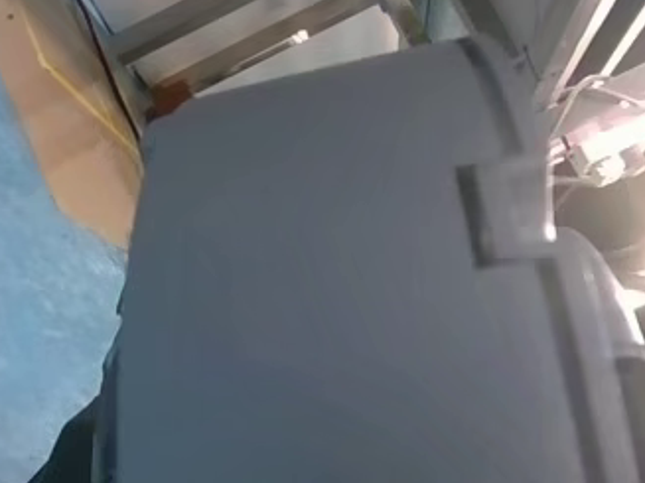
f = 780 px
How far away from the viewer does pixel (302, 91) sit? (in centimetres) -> The depth is 7.6 centimetres.
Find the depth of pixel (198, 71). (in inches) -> Pixel (198, 71) sits about 41.0 inches away.
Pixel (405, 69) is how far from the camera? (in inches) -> It's about 3.0 inches away.
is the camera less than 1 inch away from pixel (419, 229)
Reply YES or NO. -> NO
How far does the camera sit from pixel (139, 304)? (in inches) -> The depth is 2.6 inches.
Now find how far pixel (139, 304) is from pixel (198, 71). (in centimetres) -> Somewhere around 101.3 centimetres.
